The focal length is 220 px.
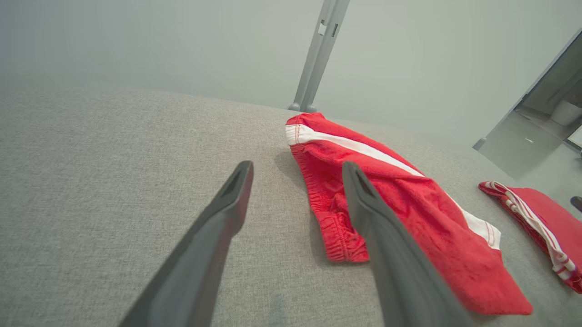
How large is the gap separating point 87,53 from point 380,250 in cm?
78.8

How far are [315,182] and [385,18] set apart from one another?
2.113 ft

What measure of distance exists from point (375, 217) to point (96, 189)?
0.764 feet

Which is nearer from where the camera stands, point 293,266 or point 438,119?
point 293,266

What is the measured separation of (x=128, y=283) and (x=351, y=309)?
0.167 meters

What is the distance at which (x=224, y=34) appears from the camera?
0.590m

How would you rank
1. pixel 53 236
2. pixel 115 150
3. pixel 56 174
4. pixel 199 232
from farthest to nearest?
pixel 115 150 → pixel 56 174 → pixel 53 236 → pixel 199 232

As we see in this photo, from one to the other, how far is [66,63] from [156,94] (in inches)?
17.31

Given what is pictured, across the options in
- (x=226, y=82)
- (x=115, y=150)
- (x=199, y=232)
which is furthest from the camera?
(x=226, y=82)

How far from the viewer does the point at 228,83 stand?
674 millimetres

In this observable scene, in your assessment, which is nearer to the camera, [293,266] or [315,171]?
[293,266]

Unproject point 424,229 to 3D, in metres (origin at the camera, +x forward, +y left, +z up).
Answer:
(0.182, -0.112, -0.061)

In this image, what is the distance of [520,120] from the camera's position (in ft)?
9.617

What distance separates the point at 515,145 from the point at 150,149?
3098 millimetres

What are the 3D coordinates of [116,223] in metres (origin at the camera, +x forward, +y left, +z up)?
(0.174, 0.141, -0.055)

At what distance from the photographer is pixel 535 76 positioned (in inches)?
35.17

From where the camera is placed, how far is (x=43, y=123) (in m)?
0.234

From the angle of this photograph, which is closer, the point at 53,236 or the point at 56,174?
the point at 53,236

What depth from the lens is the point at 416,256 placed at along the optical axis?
0.200 ft

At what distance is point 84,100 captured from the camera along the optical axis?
0.949ft

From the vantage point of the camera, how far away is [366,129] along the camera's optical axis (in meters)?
0.463

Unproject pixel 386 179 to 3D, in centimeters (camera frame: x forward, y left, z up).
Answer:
(21.1, -9.1, -2.2)

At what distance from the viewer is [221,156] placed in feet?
0.864
